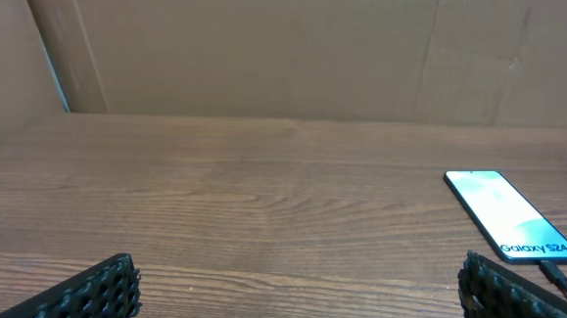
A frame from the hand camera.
Query: Say how far the surface at (377, 1) is from the surface at (214, 135). Roughly is fine. Answer in a sentence.
Result: Measured in 3D, the distance from the surface at (377, 1) to the surface at (214, 135) is 35 centimetres.
Query: Say how far the surface at (160, 2) is from the surface at (346, 281). Roughly is fine. Answer in a sentence.
Result: Measured in 3D, the distance from the surface at (160, 2) to the surface at (346, 281) is 55 centimetres.
Query: Say how far the surface at (269, 284) is from the surface at (31, 256). Roughly is fine. Answer in a sentence.
Result: Measured in 3D, the distance from the surface at (269, 284) to the surface at (31, 256) is 25 centimetres.
Query: What's the z-distance of the surface at (377, 1) from the camera? Roughly is fine. Answer in a sentence.
Result: The distance between the lens and the surface at (377, 1) is 51 centimetres.
Query: Say the depth of the surface at (214, 135). Roughly is fine. Tell me briefly.
Result: The scene depth at the surface at (214, 135) is 57 centimetres.
